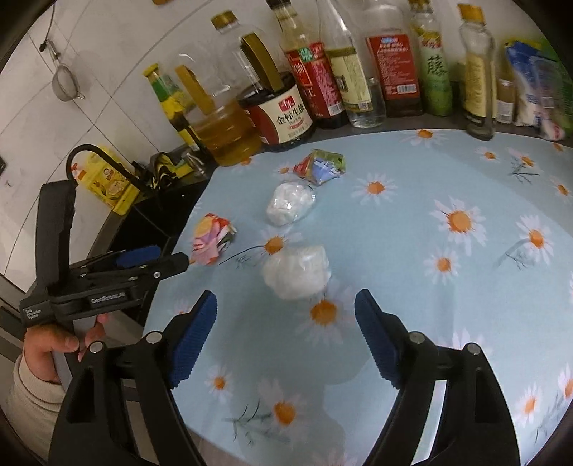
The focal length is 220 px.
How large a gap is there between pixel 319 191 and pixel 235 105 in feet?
0.720

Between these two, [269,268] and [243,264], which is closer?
[269,268]

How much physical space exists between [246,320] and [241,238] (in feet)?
0.358

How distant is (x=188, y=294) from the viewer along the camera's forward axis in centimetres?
26.8

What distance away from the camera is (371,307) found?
9.5cm

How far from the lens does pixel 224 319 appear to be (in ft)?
0.733

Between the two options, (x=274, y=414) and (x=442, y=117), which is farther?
(x=442, y=117)

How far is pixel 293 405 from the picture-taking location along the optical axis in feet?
0.481

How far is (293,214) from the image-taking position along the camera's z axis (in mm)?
226

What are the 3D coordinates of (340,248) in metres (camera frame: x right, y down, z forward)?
(0.056, 0.011, 0.213)

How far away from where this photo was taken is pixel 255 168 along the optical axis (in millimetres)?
360

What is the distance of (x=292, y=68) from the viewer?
263 millimetres

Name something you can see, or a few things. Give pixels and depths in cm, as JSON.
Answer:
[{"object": "bottles", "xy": [322, 82], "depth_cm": 26.4}]

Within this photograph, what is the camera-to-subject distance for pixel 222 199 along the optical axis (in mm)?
349

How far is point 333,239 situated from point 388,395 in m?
0.157

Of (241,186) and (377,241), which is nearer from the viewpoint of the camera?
(377,241)

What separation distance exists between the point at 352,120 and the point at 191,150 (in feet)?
1.059

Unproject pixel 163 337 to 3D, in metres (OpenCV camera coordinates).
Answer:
(-0.049, 0.040, 0.072)
